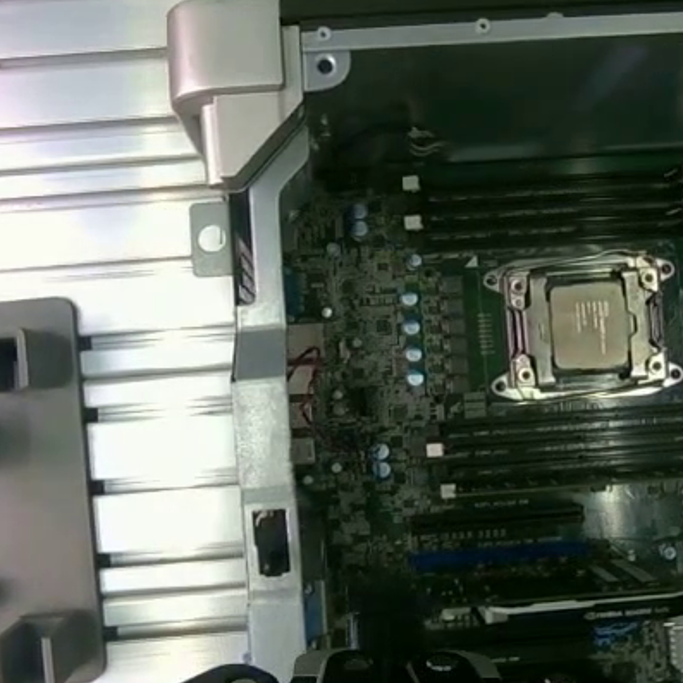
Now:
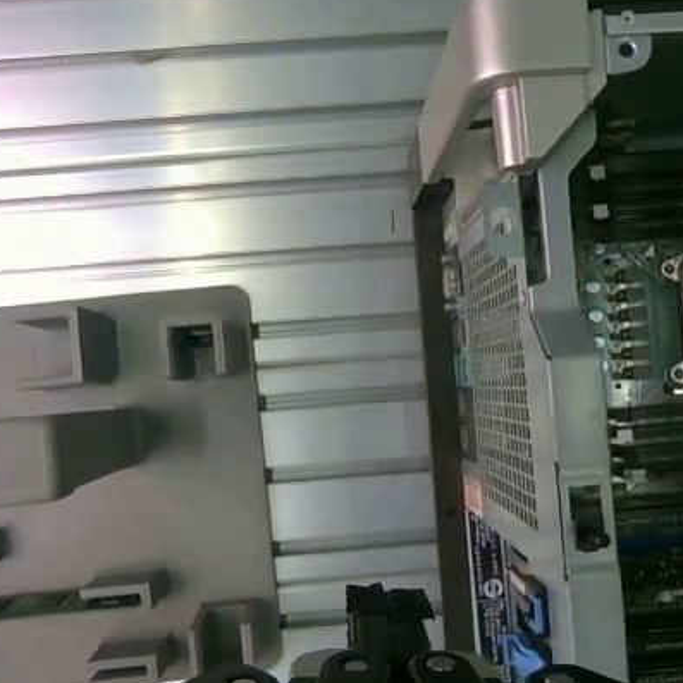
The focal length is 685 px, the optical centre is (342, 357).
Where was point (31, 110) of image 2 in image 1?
out of view
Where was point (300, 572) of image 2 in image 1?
[127, 584]
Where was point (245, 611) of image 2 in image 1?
[59, 624]
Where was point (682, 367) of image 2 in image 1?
[503, 380]
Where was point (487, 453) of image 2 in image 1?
hidden
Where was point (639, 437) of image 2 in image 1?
[456, 451]
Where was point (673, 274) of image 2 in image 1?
[495, 285]
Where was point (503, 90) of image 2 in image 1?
[207, 107]
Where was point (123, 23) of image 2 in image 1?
out of view
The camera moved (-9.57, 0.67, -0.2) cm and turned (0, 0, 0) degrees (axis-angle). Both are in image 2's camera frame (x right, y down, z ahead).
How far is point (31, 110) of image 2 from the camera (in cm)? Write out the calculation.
In image 1: out of view, so can't triangulate
Depth by eye ≈ 37.7 cm
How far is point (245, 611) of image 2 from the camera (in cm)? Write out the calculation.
In image 1: (59, 624)
Lens distortion: small
Corrected for the turn = (59, 624) rotated by (0, 0, 0) degrees = (59, 624)
Disparity in x = 59 − 245 = -186 px
Pixels from centre = 59 − 342 = -283 px
Depth = (focal length × move right − pixels from centre × move ahead) / disparity = (685 × (-9.57) − (-283) × (-0.2)) / (-186) = (-6555.45 − 56.6) / (-186) = -6612.05 / (-186) = 35.5 cm
